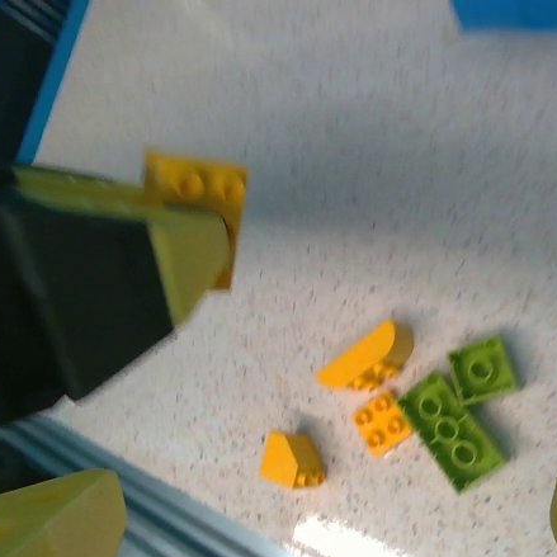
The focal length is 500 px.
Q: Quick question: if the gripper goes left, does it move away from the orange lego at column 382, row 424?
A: Yes.
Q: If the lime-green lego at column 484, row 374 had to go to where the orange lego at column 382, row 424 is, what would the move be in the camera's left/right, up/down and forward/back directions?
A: Left: 0.054 m, then down: 0.035 m, then forward: 0.032 m.
